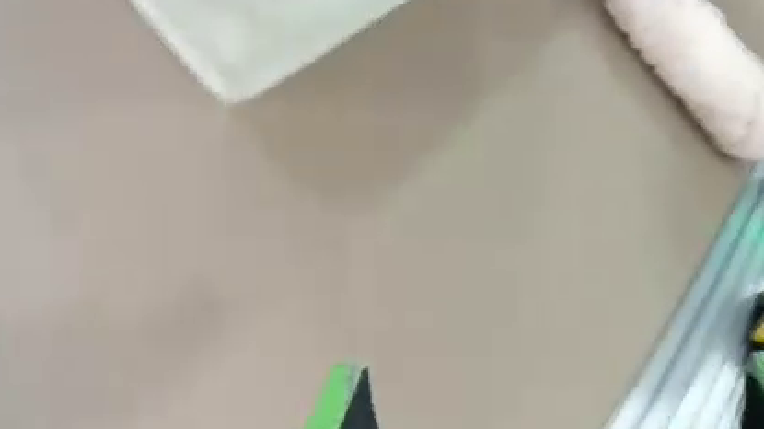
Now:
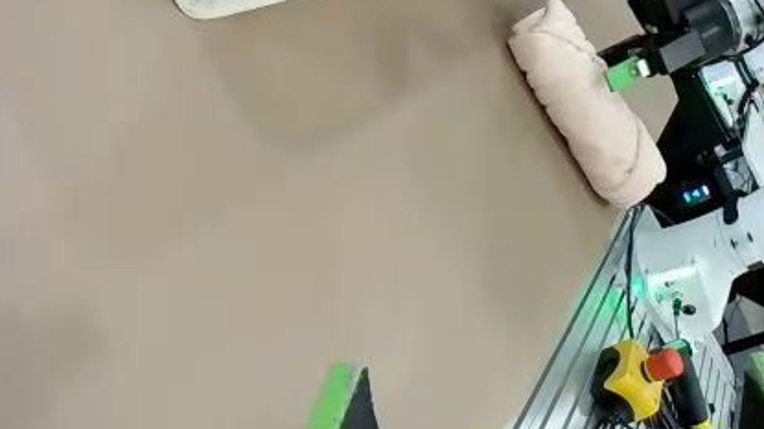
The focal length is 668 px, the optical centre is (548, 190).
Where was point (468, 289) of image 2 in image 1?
[559, 301]
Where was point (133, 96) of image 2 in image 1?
[181, 203]
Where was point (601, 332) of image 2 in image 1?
[756, 272]
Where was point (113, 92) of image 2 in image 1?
[161, 206]
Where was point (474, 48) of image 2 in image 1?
[562, 24]
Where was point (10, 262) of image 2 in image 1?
[95, 386]
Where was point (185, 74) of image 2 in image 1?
[229, 164]
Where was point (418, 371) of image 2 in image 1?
[500, 398]
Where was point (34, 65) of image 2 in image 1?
[83, 204]
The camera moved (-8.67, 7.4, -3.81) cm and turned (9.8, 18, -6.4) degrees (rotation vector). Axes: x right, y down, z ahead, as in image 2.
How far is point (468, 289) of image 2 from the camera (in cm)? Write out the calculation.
In image 1: (559, 301)
Lens distortion: small
With the camera's turn undone = (559, 301) rotated by (-9.8, -18, 6.4) degrees = (317, 421)
Shift in x = 317 - 468 = -151 px
Pixels from centre = 317 - 548 = -231 px
Depth = (focal length * move right - pixels from centre * move ahead) / shift = (668 * (-8.67) - (-231) * (-3.81)) / (-151) = (-5791.56 - 880.11) / (-151) = -6671.67 / (-151) = 44.2 cm
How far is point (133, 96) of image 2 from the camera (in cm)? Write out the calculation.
In image 1: (181, 203)
Lens distortion: too large to triangulate
Estimated depth ≈ 28.1 cm
